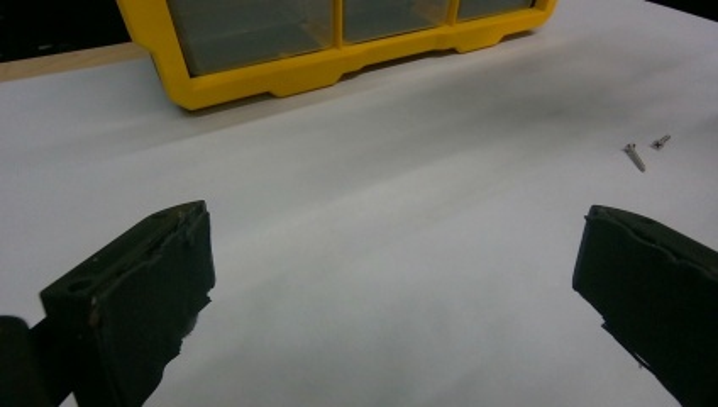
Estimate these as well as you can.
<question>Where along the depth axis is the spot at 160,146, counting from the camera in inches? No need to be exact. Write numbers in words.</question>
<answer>Ten inches.</answer>
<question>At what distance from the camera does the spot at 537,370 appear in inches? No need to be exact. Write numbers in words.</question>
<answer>Six inches.</answer>
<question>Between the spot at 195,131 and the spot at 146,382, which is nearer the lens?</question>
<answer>The spot at 146,382.</answer>
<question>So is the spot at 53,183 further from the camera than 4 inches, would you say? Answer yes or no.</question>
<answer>Yes.</answer>
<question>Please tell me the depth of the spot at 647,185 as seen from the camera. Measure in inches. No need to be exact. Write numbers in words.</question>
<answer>Nine inches.</answer>
